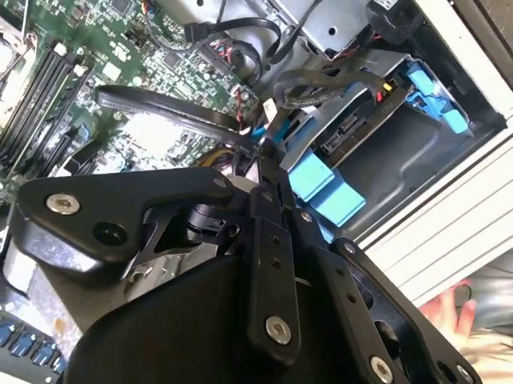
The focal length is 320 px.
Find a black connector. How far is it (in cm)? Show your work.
Pixel: (196, 32)
Opposite edges: (185, 34), (208, 30)
Span in the image = sqrt((208 - 185)^2 + (34 - 30)^2) = 23 px
Real span: about 1.9 cm
Distance = focal length * real span / span in the image = 320 * 1.9 / 23 = 26.4 cm
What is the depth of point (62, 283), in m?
0.064
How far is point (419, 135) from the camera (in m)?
0.235
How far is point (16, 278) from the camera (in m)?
0.070
